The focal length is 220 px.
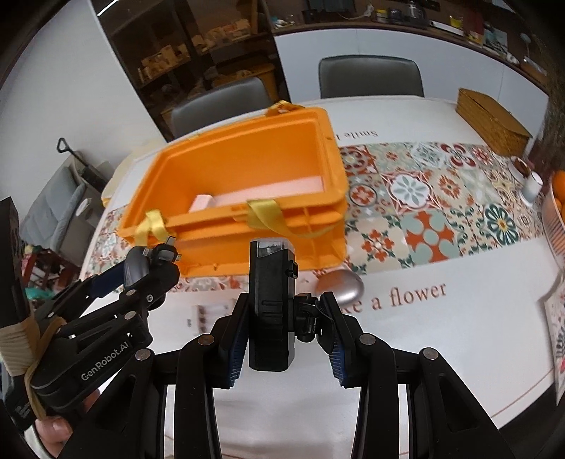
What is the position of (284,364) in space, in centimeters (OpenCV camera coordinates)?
(-0.1, 6.1, 9.8)

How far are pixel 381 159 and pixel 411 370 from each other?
1.389 ft

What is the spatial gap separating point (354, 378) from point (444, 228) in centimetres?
33.2

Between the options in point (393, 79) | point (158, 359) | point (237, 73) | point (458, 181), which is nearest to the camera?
point (158, 359)

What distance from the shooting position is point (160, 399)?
52 mm

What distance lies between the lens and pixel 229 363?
0.067 m

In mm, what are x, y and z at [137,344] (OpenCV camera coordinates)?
(-75, 51, 83)

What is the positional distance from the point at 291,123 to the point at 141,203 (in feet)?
0.835

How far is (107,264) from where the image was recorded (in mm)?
425

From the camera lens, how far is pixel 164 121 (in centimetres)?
109.9

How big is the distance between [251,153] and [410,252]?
292mm

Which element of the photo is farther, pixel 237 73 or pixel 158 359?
pixel 237 73

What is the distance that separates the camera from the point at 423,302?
9.59 inches

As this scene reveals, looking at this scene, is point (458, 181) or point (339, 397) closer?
point (339, 397)

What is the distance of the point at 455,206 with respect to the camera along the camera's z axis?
0.301 meters

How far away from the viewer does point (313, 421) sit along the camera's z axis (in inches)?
7.88

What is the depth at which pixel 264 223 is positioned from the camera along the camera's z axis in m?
0.184

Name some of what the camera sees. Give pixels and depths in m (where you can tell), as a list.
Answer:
- open orange bin [226, 155]: 0.334 m
- woven box [494, 124]
